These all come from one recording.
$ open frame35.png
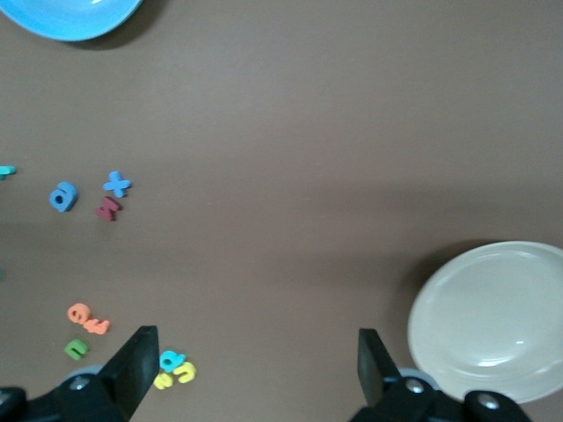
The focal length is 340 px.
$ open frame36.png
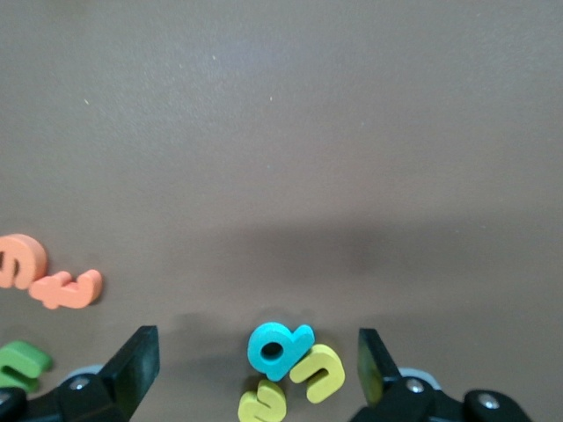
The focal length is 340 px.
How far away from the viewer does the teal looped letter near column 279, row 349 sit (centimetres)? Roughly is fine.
About 17 centimeters.
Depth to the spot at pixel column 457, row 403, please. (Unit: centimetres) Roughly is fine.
About 10 centimeters.
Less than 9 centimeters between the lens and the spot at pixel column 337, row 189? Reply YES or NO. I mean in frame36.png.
NO.
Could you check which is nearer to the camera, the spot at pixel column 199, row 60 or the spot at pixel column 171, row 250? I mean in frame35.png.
The spot at pixel column 199, row 60.
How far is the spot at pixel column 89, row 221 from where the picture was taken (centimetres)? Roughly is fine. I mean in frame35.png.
About 41 centimeters.
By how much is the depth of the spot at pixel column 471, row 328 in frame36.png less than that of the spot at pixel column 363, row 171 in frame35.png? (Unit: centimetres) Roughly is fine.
19 centimeters.
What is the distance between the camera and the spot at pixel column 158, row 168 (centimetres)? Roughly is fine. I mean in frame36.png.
About 16 centimeters.
